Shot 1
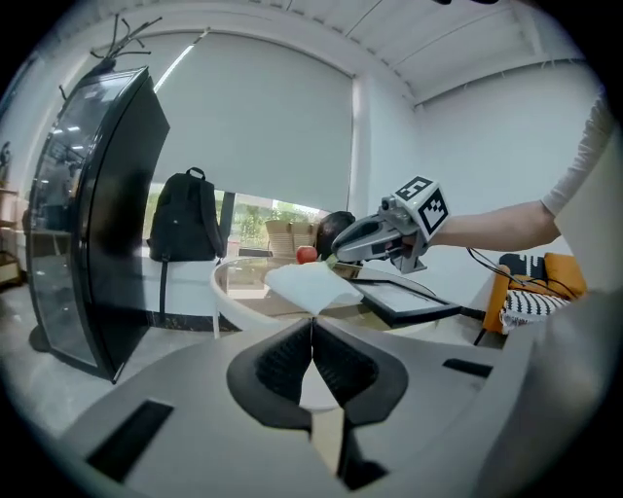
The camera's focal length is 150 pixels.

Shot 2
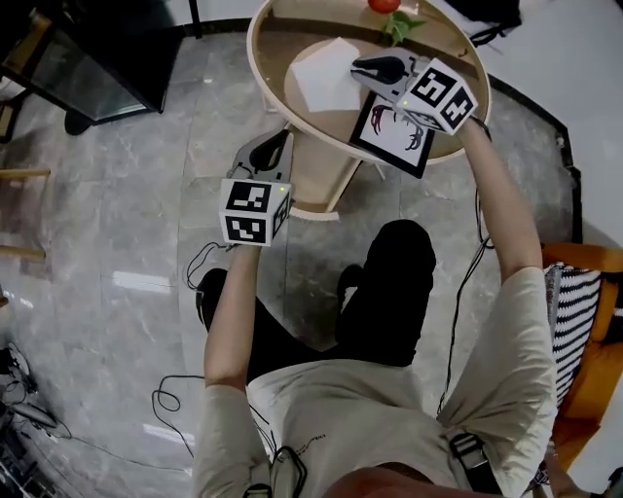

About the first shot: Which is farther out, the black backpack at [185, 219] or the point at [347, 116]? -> point at [347, 116]
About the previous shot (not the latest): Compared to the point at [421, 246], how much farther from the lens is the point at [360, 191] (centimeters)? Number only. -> 96.0
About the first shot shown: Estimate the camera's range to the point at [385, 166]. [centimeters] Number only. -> 114.7
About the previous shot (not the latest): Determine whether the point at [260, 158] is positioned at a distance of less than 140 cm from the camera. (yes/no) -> yes
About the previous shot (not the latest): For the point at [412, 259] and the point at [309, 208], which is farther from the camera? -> point at [309, 208]
